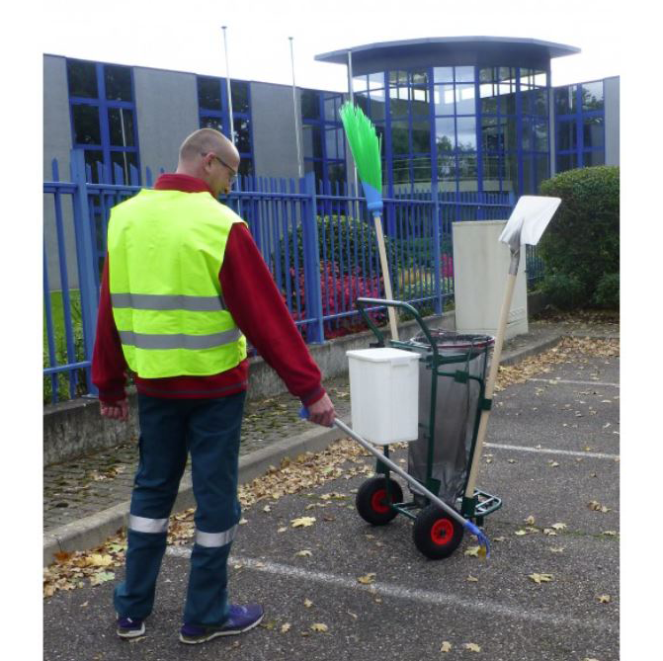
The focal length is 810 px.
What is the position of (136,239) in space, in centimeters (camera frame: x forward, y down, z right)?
(307, -34, -74)

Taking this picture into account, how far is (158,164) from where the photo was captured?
2678cm

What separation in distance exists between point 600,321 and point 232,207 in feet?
26.2

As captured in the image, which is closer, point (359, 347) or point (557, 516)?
point (557, 516)

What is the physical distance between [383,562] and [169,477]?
1294mm

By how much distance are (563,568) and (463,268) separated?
7367 millimetres

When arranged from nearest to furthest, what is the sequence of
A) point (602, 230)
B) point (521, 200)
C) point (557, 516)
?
point (521, 200) → point (557, 516) → point (602, 230)

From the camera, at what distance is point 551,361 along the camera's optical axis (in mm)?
10102

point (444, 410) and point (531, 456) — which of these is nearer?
point (444, 410)

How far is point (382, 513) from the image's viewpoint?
175 inches

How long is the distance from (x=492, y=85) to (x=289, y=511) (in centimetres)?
2938

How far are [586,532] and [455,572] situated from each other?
0.91 metres

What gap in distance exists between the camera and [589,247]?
1347 cm

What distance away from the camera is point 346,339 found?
8.88m

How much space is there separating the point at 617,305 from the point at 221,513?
11.7 m

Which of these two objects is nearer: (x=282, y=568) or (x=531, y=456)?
(x=282, y=568)

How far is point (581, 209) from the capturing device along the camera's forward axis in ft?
43.8

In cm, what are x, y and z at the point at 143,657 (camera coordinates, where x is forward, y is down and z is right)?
(316, 128, -73)

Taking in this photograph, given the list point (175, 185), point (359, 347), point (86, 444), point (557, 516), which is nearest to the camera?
point (175, 185)

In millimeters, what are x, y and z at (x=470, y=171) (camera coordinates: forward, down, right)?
(31453, -6187, 5419)

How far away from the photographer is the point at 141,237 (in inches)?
120

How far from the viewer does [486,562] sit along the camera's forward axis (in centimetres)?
397

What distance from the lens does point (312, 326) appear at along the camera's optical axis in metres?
8.62
